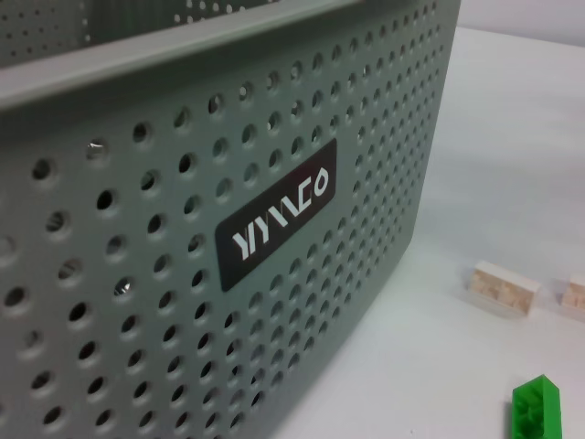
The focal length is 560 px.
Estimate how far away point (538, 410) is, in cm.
21.3
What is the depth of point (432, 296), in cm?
29.0
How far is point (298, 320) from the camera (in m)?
0.188
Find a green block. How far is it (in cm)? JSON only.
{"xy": [535, 412], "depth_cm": 21.4}
